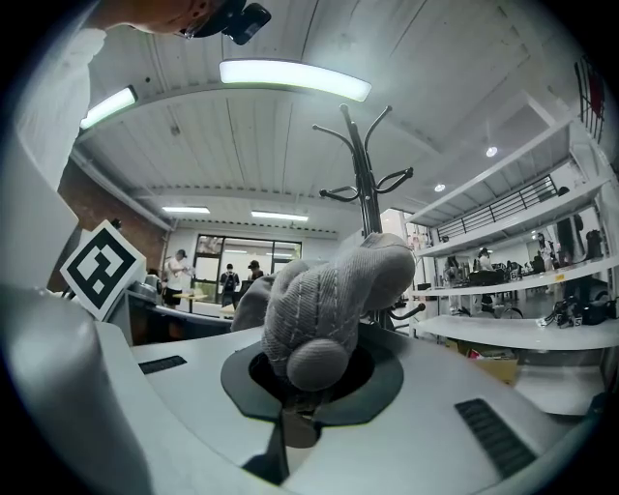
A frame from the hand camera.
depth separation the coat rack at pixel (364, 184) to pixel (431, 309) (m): 2.9
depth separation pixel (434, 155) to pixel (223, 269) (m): 2.6
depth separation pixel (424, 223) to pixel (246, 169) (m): 0.5
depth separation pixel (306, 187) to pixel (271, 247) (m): 1.8
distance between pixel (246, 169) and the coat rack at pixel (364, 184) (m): 2.4
